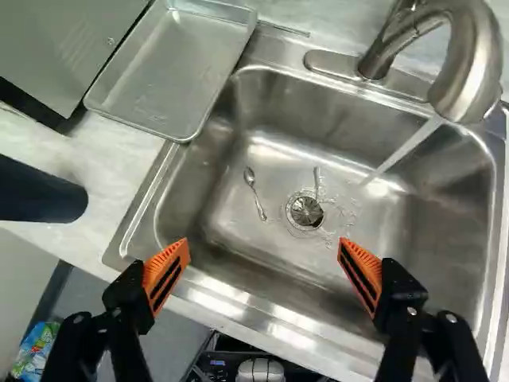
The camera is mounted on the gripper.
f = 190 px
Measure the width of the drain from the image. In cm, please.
About 9.1 cm
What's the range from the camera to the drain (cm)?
About 50.5 cm
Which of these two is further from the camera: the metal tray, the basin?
The basin
